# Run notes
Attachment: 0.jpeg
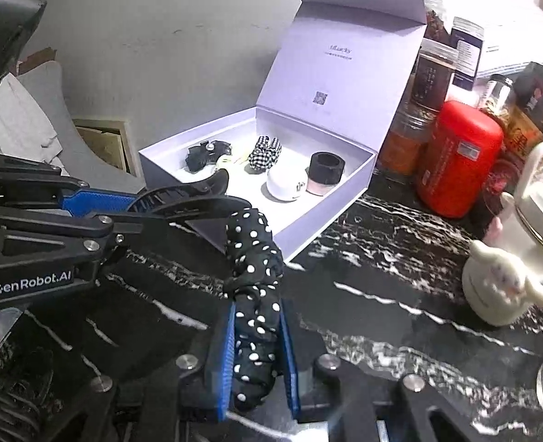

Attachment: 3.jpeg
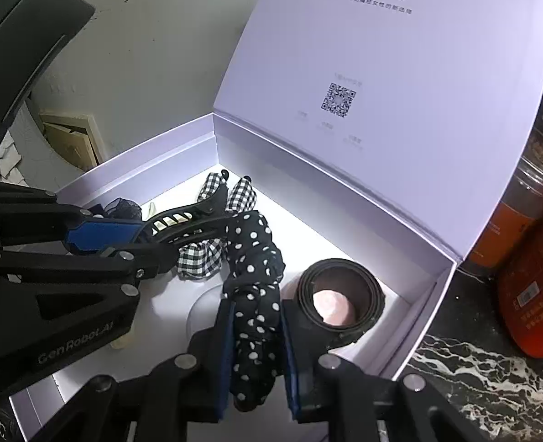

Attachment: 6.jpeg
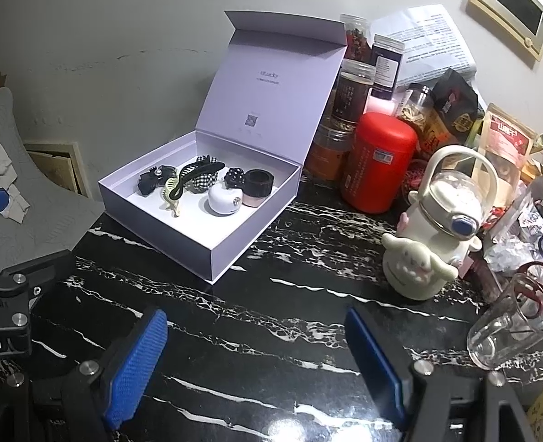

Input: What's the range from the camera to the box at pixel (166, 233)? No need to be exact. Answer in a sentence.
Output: The depth is 31 cm.
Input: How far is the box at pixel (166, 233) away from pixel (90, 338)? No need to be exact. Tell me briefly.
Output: About 15 cm apart.
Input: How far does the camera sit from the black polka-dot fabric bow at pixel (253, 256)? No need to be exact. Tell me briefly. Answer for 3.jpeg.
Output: Approximately 13 cm.
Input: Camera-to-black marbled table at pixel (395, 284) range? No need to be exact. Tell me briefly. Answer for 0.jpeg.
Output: About 27 cm from the camera.
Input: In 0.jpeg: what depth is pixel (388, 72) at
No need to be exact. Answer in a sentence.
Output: It's about 33 cm away.
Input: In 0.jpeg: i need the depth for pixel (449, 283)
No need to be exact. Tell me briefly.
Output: About 27 cm from the camera.
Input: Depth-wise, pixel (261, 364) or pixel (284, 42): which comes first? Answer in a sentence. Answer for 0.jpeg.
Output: Pixel (261, 364) is closest.
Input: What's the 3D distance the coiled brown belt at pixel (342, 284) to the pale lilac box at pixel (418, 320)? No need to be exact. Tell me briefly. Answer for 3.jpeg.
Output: Estimated: 5 cm.
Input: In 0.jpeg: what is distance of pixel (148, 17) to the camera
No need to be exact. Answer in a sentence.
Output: I'd estimate 54 cm.
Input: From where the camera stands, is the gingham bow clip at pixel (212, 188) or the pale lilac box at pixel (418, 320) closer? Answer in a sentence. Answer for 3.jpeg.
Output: It's the pale lilac box.
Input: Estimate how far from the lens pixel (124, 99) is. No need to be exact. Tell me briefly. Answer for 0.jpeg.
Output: Roughly 74 cm.
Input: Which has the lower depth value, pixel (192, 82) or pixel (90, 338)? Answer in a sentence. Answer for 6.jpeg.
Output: Pretty sure it's pixel (90, 338).
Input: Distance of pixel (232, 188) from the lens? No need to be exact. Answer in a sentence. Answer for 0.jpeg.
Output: Pixel (232, 188) sits about 37 cm away.
